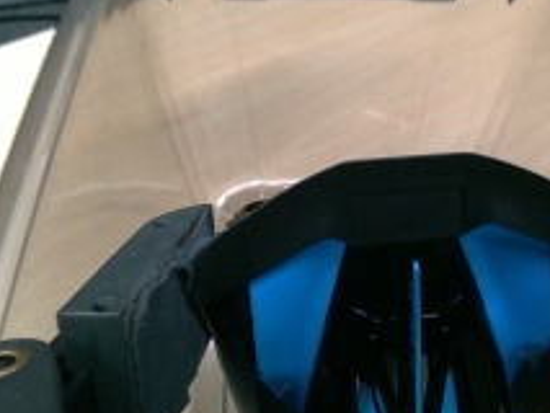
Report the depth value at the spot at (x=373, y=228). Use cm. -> 7.9 cm.
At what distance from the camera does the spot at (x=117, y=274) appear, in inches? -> 3.1 in.
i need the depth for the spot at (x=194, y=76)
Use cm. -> 23.9 cm.
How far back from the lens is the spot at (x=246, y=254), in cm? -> 8.2 cm.
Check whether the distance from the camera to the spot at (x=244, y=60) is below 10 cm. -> Nope.
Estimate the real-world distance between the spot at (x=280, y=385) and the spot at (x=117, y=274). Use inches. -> 1.2 in.
